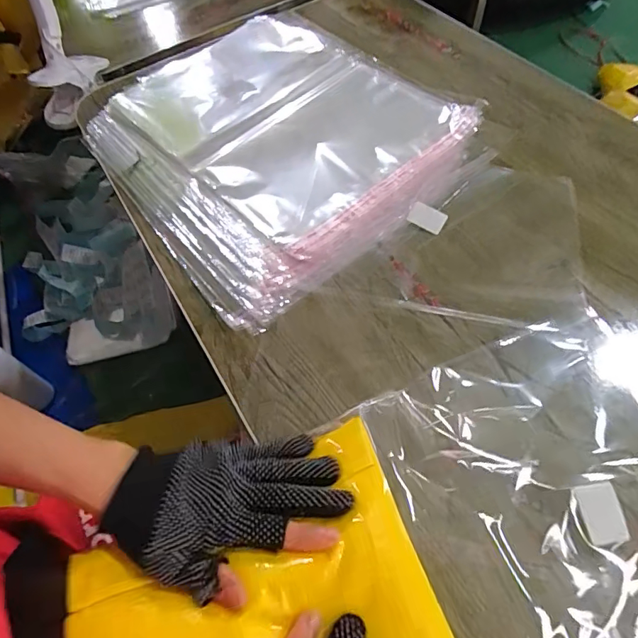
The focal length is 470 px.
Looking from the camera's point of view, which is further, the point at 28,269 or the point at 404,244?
the point at 28,269

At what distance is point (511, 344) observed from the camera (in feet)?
1.452

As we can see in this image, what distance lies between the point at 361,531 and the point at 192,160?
0.482m

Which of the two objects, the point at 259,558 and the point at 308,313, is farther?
the point at 308,313

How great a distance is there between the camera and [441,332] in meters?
0.459

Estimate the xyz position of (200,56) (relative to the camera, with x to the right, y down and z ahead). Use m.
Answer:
(-0.191, -0.424, 0.720)

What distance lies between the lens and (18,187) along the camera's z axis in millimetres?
1210

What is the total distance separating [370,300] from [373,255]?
0.060 m

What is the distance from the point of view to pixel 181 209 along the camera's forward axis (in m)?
0.564

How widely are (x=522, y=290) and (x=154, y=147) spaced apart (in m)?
0.500

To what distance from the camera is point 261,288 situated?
19.27 inches

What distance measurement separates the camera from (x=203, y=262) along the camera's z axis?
1.702 feet

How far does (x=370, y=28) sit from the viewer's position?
730mm

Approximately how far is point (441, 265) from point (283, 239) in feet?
0.561

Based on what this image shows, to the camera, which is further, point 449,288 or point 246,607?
point 449,288

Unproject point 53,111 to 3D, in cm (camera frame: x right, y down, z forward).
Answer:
(-43.5, -34.0, 72.6)

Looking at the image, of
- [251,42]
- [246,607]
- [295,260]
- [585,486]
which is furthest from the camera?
[251,42]

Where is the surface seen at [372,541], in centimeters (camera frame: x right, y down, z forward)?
(3.6, 15.2, 34.0)

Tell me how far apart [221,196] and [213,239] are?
5.9cm

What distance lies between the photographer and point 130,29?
808 millimetres

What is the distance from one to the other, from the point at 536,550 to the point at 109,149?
0.665m

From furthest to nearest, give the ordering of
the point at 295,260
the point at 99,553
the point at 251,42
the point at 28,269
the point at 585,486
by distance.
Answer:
the point at 28,269 > the point at 251,42 > the point at 295,260 > the point at 585,486 > the point at 99,553

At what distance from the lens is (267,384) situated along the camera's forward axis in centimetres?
44.6
